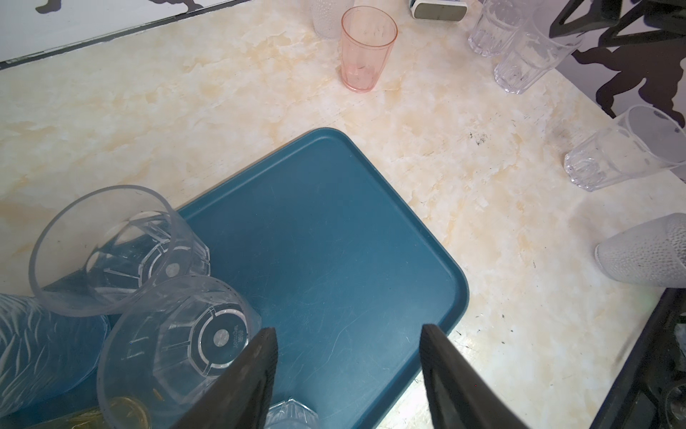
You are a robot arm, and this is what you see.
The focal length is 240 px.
Question: For the point at 267,345 and the point at 352,171, which is farther from the camera? Answer in a sentence.
Answer: Of the point at 267,345 and the point at 352,171, the camera is farther from the point at 352,171.

Question: I'm trying to tell which is farther from the camera, the point at 537,212 or the point at 132,171. Answer in a sentence.
Answer: For the point at 537,212 versus the point at 132,171, the deeper object is the point at 537,212.

Question: Which has the larger distance to the camera, the point at 388,341 or the point at 501,39? Answer in a sentence.
Answer: Ranking the point at 388,341 and the point at 501,39 by depth, the farther comes out as the point at 501,39.

Question: I want to know how far the point at 329,351 is from the camera. Answer in a sentence.
Answer: The distance between the lens and the point at 329,351 is 0.234 meters.

